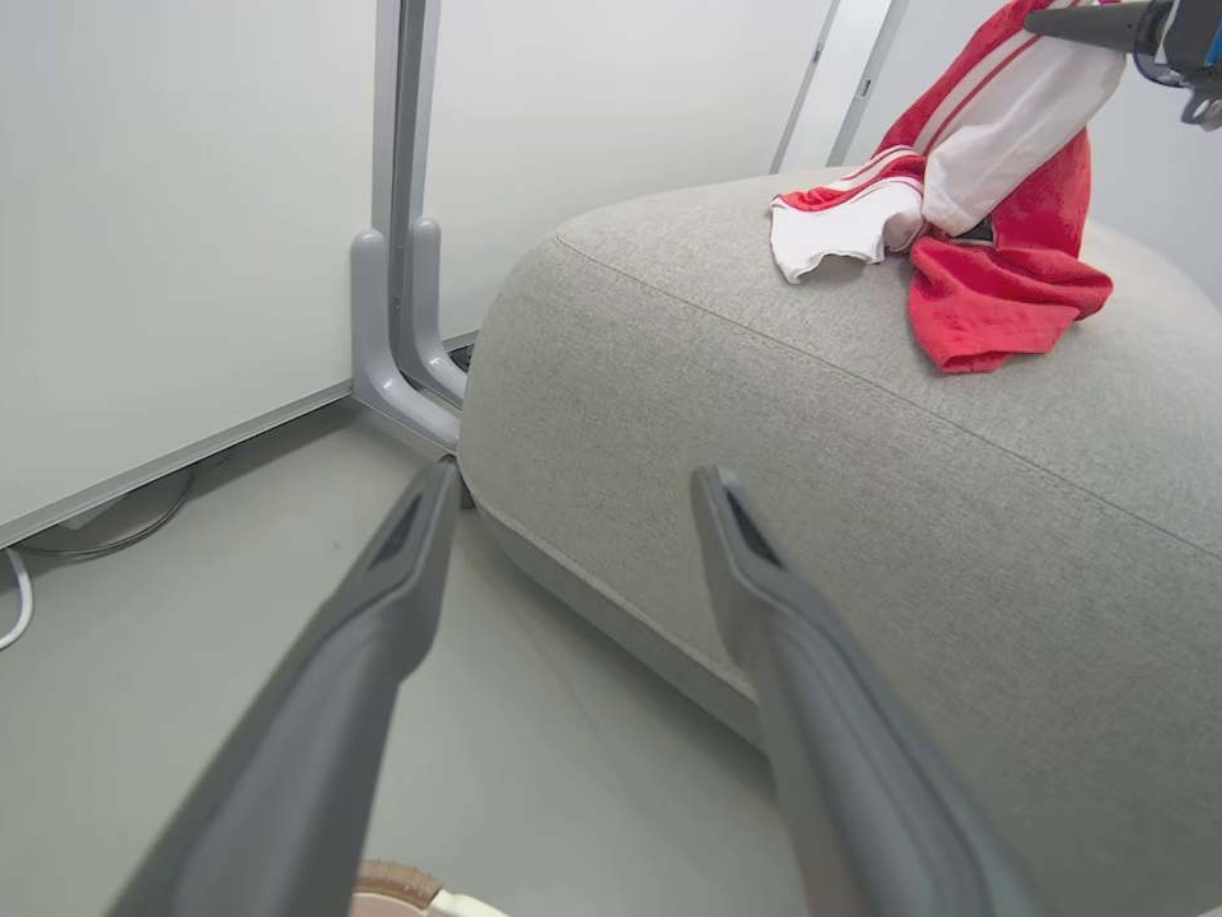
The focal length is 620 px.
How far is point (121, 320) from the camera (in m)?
0.45
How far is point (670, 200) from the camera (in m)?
0.48
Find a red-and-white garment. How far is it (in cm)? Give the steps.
Location: (966, 192)
Edges: (913, 106), (1088, 314)
Span in the image = √((1088 − 913)² + (314 − 106)²) = 272 px
Physical span ≈ 17.3 cm
Depth = focal length × physical span ÷ span in the image = 620 × 17.3 ÷ 272 = 39.4 cm
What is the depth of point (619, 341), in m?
0.38
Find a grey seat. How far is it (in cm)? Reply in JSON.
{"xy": [1073, 524], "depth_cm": 28.2}
